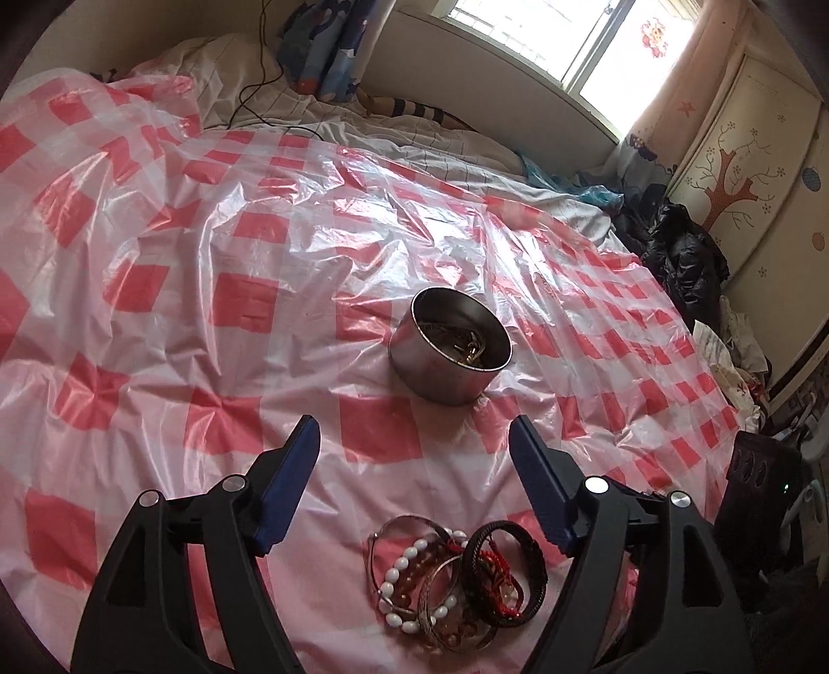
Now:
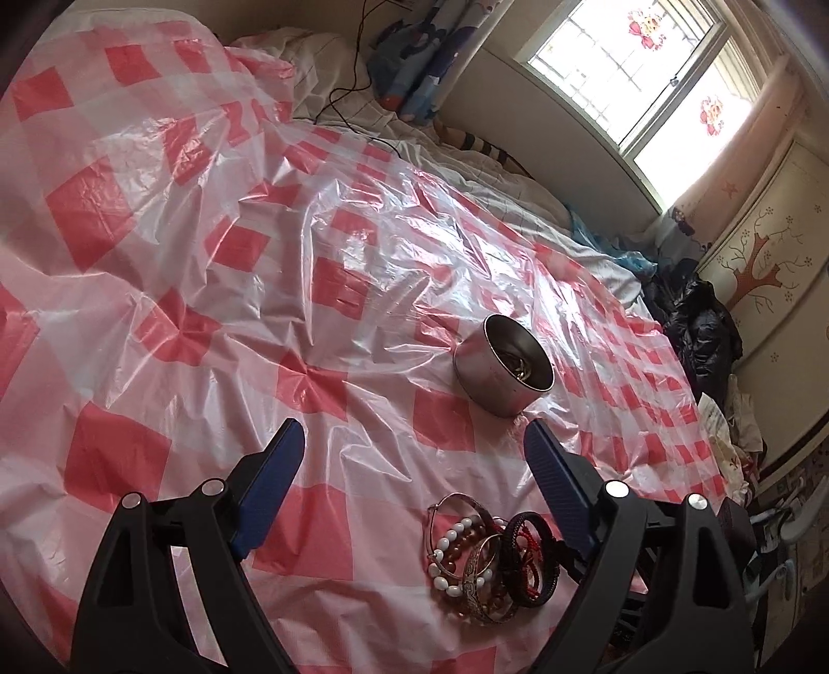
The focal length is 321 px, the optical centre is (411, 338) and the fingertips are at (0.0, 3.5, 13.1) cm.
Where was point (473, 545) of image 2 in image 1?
[427, 573]
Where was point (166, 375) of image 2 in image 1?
[83, 447]
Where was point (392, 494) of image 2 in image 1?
[319, 531]
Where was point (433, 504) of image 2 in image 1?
[372, 534]
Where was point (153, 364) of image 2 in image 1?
[74, 436]
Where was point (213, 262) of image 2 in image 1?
[115, 311]
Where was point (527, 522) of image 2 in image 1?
[496, 533]
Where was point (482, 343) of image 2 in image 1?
[412, 327]
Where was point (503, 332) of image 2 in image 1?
[446, 304]
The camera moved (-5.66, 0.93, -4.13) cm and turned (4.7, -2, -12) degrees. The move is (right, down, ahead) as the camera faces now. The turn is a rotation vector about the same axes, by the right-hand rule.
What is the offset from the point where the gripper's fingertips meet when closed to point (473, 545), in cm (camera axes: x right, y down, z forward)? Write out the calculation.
In image 1: (427, 573)
Lens distortion: too large to triangulate
Estimated depth ≈ 18.5 cm
Right of the camera ≈ 4.2 cm
Down from the camera ≈ 14.4 cm
From the fingertips = (right, down, depth) - fingertips = (4.2, 14.4, 18.5) - (0.0, 3.5, 13.1) = (4.2, 10.9, 5.4) cm
Between the fingers? no
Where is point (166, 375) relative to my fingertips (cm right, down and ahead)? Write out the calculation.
In image 1: (83, 447)
Lens distortion: too large to triangulate
Estimated depth ≈ 14.6 cm
Right of the camera ≈ -14.4 cm
Down from the camera ≈ 2.2 cm
From the fingertips = (right, down, depth) - fingertips = (-14.4, 2.2, 14.6) - (0.0, 3.5, 13.1) = (-14.4, -1.3, 1.5) cm
Between the fingers? no
